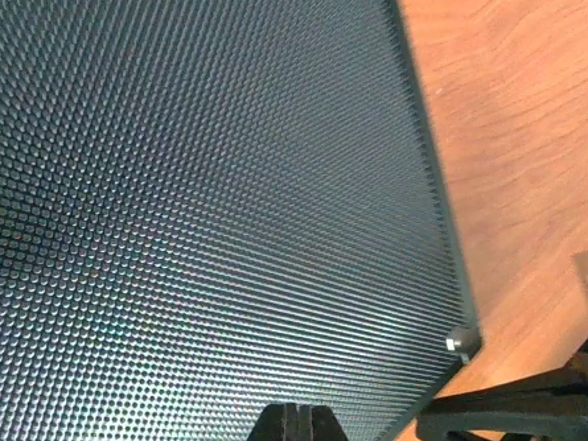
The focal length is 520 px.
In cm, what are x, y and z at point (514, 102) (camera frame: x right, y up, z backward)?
(14.1, 7.5, -33.3)

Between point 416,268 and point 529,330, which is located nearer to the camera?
point 416,268

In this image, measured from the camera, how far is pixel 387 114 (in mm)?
183

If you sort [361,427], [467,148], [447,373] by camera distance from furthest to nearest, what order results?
[467,148], [447,373], [361,427]

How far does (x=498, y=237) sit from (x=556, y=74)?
124mm

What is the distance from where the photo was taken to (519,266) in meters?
0.356

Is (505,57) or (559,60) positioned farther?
(559,60)

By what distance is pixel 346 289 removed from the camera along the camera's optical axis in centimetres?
18.0

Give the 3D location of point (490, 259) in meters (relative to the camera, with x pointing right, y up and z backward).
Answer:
(0.128, -0.025, -0.334)

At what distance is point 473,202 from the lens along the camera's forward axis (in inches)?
12.47

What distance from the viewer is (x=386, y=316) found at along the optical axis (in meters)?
0.192

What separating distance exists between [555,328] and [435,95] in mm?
229

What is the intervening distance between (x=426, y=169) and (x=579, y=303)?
302mm

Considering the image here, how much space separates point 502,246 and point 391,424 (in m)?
0.185

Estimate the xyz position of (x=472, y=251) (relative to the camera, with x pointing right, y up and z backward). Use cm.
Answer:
(11.1, -2.0, -32.1)

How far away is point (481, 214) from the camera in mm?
323

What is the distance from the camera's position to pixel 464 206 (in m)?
0.312

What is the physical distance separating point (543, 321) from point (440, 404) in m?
0.174

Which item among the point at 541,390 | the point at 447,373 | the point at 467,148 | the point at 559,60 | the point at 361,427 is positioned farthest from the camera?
the point at 559,60

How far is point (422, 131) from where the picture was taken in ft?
0.638

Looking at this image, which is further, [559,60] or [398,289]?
[559,60]

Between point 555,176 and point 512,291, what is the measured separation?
9.2cm

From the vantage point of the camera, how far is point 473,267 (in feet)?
1.062
